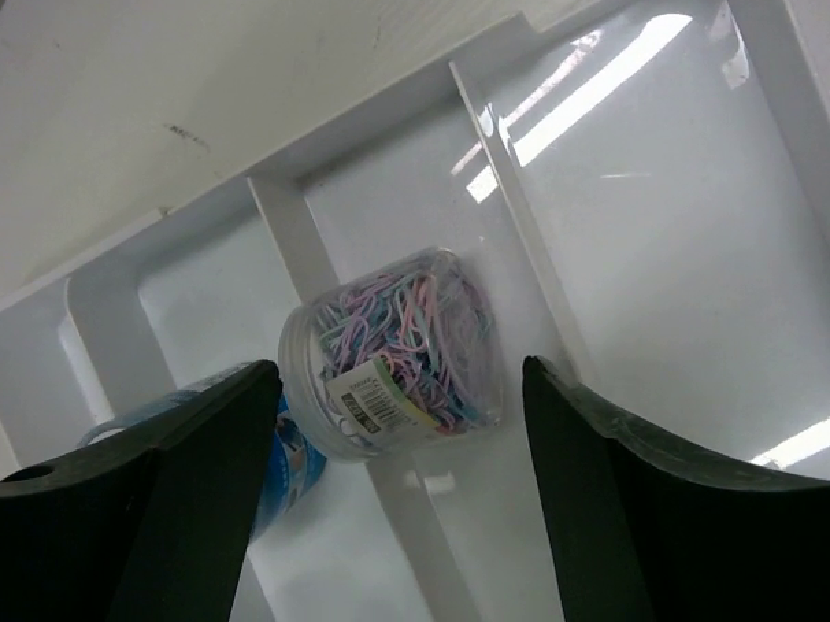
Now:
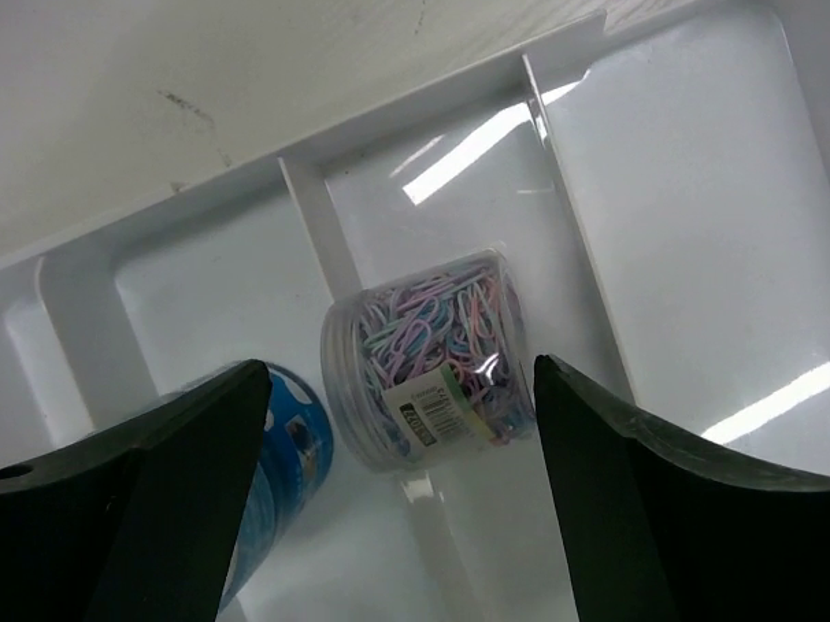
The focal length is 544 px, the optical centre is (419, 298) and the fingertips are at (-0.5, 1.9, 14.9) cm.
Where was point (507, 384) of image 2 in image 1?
[441, 374]
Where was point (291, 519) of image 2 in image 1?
[278, 507]
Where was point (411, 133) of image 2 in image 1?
[378, 142]
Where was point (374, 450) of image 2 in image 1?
[332, 439]
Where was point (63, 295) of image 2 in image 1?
[90, 310]
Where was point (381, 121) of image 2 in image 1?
[337, 136]
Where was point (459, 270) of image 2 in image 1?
[399, 268]
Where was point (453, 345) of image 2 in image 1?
[392, 339]
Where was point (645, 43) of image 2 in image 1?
[591, 31]
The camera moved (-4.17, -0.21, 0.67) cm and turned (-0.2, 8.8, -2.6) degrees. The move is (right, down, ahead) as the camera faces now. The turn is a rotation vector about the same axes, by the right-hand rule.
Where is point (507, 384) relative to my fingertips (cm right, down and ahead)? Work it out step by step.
In image 1: (441, 374)
Lens distortion: small
With the camera's turn undone = (441, 374) rotated by (0.2, -8.8, 2.6) degrees = (354, 372)
Parallax in x = 354 - 507 = -153 px
Pixels from centre = 354 - 419 = -65 px
Depth = (focal length * move right - pixels from centre * move ahead) / parallax = (544 * (-4.17) - (-65) * 0.67) / (-153) = (-2268.48 - (-43.55)) / (-153) = -2224.93 / (-153) = 14.5 cm
Right of the camera = (x - centre x) * depth / focal length = (507 - 419) * 14.5 / 544 = 2.3 cm
Down from the camera = (y - centre y) * depth / focal length = (384 - 298) * 14.5 / 544 = 2.3 cm
From the fingertips = (right, down, depth) - fingertips = (2.3, 2.3, 14.5) - (-0.5, 1.9, 14.9) = (2.8, 0.4, -0.4) cm
Is that point where the fingertips would close? maybe
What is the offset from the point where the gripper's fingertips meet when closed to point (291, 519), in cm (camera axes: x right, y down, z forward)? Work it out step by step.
In image 1: (278, 507)
Lens distortion: small
With the camera's turn undone = (278, 507) rotated by (0.2, -8.8, 2.6) degrees = (175, 507)
Parallax in x = 175 - 291 = -116 px
Pixels from centre = 175 - 419 = -244 px
Depth = (focal length * move right - pixels from centre * move ahead) / parallax = (544 * (-4.17) - (-244) * 0.67) / (-116) = (-2268.48 - (-163.48)) / (-116) = -2105 / (-116) = 18.1 cm
Right of the camera = (x - centre x) * depth / focal length = (291 - 419) * 18.1 / 544 = -4.3 cm
Down from the camera = (y - centre y) * depth / focal length = (519 - 298) * 18.1 / 544 = 7.4 cm
From the fingertips = (right, down, depth) - fingertips = (-4.3, 7.4, 18.1) - (-0.5, 1.9, 14.9) = (-3.8, 5.5, 3.2) cm
Is that point where the fingertips would close? no
